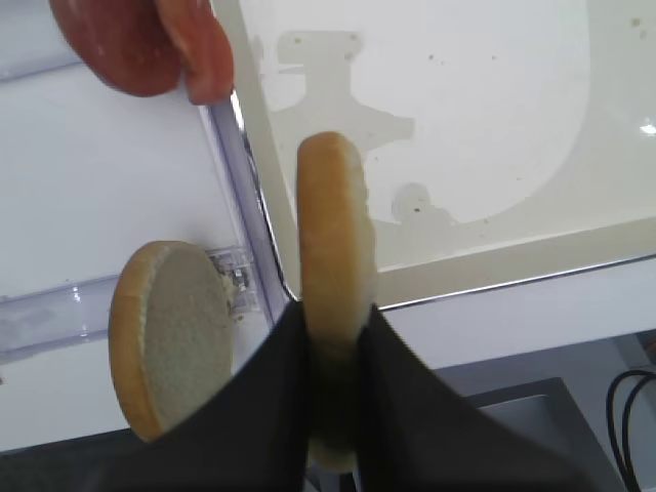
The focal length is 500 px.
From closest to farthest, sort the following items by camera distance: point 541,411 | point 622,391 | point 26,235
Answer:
point 26,235 < point 622,391 < point 541,411

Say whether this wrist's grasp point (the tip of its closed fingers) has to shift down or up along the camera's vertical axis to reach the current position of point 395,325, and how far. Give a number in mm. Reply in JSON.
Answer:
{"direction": "down", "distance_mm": 31}

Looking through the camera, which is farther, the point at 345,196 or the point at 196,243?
the point at 196,243

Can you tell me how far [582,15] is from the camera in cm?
23.1

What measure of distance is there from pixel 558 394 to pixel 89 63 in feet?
1.633

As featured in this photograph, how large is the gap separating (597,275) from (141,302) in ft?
0.774

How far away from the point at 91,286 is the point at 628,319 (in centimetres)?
30.2

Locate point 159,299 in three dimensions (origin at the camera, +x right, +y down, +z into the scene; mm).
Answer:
(-69, 31, 203)

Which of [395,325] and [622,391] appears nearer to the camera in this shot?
[395,325]

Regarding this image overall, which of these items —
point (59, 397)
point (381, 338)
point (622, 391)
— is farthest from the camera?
point (622, 391)

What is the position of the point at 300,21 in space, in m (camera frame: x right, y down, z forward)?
(-0.013, -0.092, 0.231)

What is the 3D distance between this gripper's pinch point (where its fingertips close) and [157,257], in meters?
0.114

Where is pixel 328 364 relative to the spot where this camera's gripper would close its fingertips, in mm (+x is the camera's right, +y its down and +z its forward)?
(-1, 1, -20)

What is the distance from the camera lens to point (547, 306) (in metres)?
0.286

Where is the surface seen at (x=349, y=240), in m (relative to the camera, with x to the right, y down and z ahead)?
(0.004, 0.003, 0.094)

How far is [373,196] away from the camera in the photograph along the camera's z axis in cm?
26.0

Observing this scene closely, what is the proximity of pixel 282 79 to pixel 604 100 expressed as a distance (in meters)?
0.156

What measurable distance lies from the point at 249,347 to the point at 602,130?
0.219 m

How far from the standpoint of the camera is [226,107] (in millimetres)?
244

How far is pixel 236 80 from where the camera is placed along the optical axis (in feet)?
0.779

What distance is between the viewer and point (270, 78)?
24.0 cm

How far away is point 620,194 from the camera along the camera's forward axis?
10.30 inches

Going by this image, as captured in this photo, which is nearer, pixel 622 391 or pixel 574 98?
pixel 574 98

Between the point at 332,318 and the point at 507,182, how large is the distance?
7.42 inches

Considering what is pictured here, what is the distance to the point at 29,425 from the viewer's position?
1.004ft

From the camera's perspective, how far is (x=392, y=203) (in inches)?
10.29

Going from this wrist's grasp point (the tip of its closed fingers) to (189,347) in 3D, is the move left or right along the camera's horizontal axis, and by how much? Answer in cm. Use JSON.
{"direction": "left", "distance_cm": 6.3}
